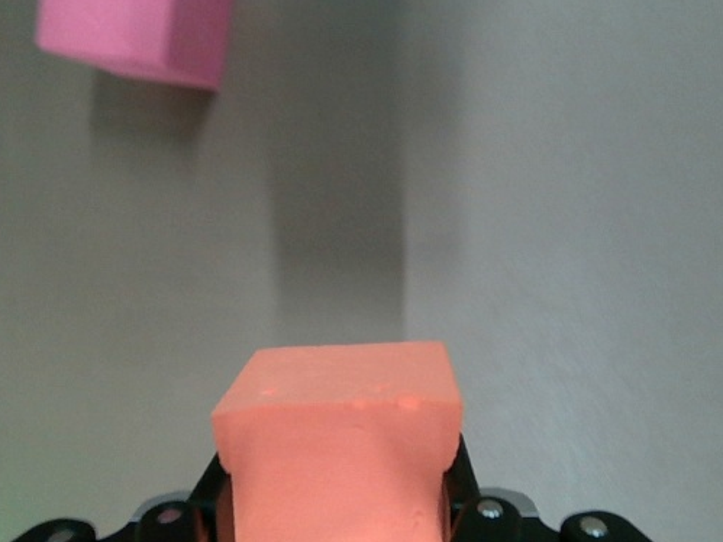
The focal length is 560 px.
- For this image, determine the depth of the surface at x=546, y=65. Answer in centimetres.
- about 26.5 cm
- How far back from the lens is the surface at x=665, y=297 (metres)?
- about 0.270 m
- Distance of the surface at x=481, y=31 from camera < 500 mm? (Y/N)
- Y
